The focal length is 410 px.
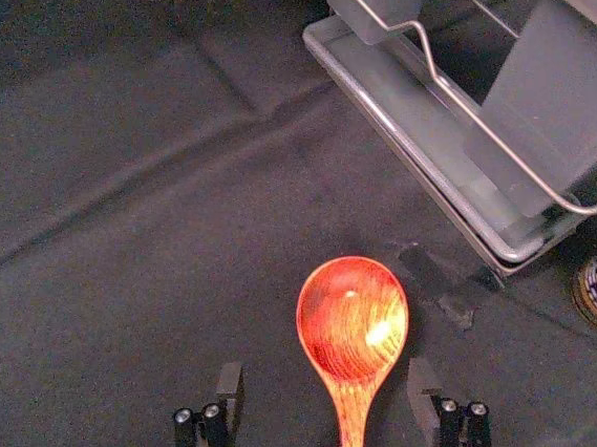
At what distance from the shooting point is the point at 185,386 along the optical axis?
239mm

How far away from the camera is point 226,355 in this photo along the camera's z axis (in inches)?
9.69

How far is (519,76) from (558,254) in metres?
0.13

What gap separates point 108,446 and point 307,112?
0.833 feet

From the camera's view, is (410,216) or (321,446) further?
(410,216)

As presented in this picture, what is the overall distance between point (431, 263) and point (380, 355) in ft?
0.24

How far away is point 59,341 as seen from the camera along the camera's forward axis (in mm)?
250

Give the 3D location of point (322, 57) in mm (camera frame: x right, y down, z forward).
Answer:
(19, -130, 321)

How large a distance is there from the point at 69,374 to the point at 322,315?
154 millimetres

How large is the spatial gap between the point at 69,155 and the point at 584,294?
0.36 m

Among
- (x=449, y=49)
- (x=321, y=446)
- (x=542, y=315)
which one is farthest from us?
(x=449, y=49)

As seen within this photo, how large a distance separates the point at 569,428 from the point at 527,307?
67 millimetres

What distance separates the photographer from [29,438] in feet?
0.75

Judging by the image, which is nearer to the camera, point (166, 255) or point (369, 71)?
point (166, 255)

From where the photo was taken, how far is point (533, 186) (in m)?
0.21

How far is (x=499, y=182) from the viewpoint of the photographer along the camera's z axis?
23.6 cm

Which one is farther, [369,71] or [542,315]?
[369,71]

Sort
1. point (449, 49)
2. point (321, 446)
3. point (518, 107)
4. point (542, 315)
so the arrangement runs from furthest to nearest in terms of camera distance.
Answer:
point (449, 49) > point (542, 315) > point (321, 446) > point (518, 107)

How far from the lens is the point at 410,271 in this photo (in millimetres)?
264

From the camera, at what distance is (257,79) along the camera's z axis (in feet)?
1.09

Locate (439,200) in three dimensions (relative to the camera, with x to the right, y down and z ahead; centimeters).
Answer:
(9.5, -1.5, 27.8)

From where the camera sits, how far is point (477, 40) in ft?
1.09

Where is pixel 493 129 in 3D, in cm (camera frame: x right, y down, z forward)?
(10.4, -5.0, 21.9)
